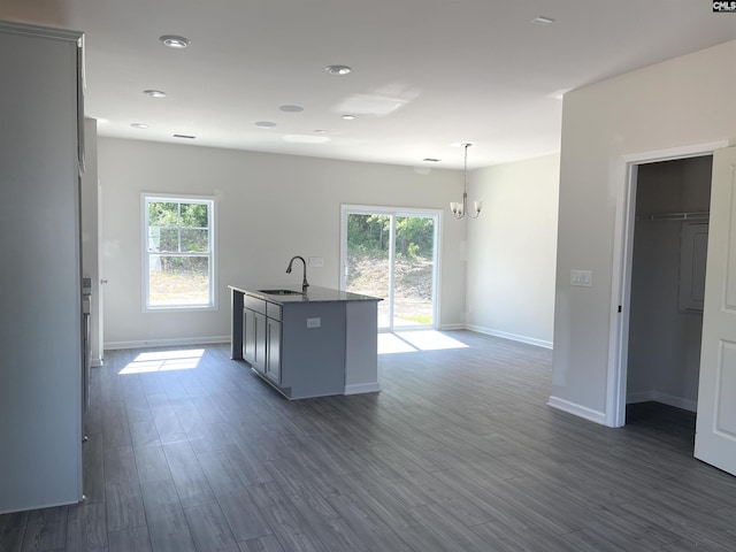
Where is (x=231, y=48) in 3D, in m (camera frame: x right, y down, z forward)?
(-0.92, -1.53, 3.62)

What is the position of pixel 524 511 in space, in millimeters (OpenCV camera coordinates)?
(825, 1236, 2830)

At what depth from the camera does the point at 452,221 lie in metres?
9.12

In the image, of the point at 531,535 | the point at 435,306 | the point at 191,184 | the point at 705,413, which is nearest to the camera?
the point at 531,535

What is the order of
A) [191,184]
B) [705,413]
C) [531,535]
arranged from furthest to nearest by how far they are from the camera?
[191,184]
[705,413]
[531,535]

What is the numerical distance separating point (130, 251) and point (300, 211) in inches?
93.7

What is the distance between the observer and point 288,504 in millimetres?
2879

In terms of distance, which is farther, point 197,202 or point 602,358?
point 197,202

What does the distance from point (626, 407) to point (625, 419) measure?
0.44 m

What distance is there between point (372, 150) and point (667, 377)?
4472 millimetres

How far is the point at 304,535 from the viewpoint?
8.43 feet

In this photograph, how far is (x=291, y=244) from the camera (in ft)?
25.9

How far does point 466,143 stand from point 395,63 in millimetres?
2981

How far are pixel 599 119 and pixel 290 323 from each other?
3050 millimetres

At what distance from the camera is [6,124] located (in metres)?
2.65

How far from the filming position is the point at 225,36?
3.40 metres

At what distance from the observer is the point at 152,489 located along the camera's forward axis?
3033 millimetres

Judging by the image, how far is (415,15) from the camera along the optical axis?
3.05 m

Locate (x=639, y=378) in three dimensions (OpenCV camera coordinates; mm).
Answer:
(2493, 943, 4934)

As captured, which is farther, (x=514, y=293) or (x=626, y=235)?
(x=514, y=293)

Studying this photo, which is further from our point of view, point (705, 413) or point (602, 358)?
point (602, 358)

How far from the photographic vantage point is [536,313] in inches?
304

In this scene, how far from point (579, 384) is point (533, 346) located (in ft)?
10.5
